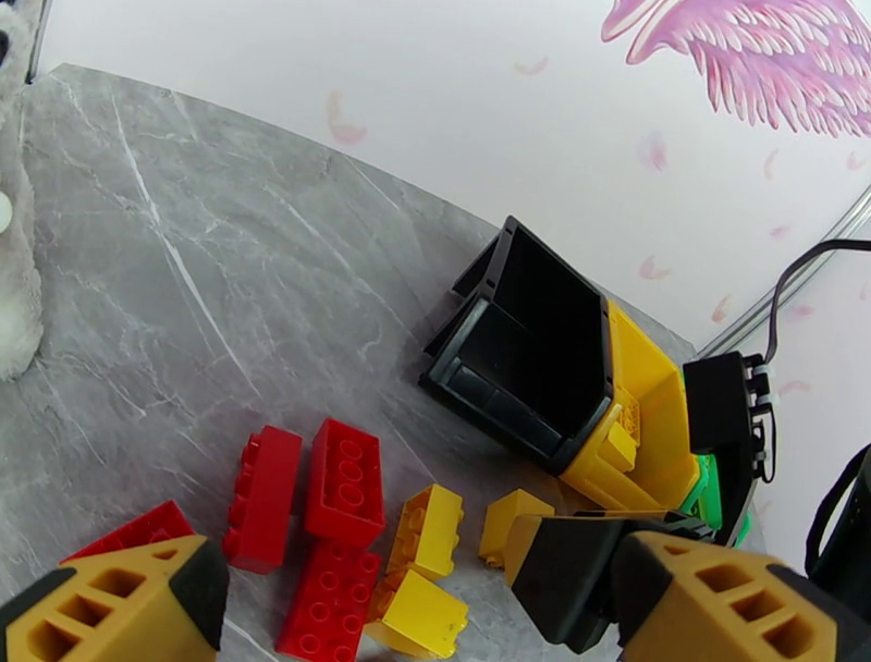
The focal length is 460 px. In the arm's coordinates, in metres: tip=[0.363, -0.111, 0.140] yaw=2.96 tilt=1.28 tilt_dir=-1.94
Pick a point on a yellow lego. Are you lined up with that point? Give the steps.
Yellow lego: at (428, 539)
Spot straight below the gripper: (271, 615)
Gap right in the image ≈ 0.066 m
Gap up in the image ≈ 0.047 m
Image right, in the arm's axes = (cos(yaw), sin(yaw)) = (cos(2.96), sin(2.96)) = (-0.984, 0.181)
Image up, in the arm's axes = (-sin(yaw), cos(yaw)) = (-0.181, -0.984)
Move = gap right × image right + gap up × image up = 0.066 × (-0.984, 0.181) + 0.047 × (-0.181, -0.984) = (-0.073, -0.034) m
Goal = tip + move = (0.363, -0.111) + (-0.073, -0.034) = (0.290, -0.145) m
Length of the move = √((-0.073)² + (-0.034)²) = 0.081 m
Lined up (within 0.02 m)? 0.081 ≥ 0.02, so no
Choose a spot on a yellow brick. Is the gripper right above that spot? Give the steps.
Yellow brick: at (518, 502)
Spot straight below the gripper: (271, 615)
Gap right in the image ≈ 0.130 m
Gap up in the image ≈ 0.080 m
Image right, in the arm's axes = (cos(yaw), sin(yaw)) = (cos(2.96), sin(2.96)) = (-0.984, 0.181)
Image up, in the arm's axes = (-sin(yaw), cos(yaw)) = (-0.181, -0.984)
Move = gap right × image right + gap up × image up = 0.130 × (-0.984, 0.181) + 0.080 × (-0.181, -0.984) = (-0.142, -0.055) m
Goal = tip + move = (0.363, -0.111) + (-0.142, -0.055) = (0.221, -0.166) m
Length of the move = √((-0.142)² + (-0.055)²) = 0.152 m
Lined up (within 0.02 m)? 0.152 ≥ 0.02, so no
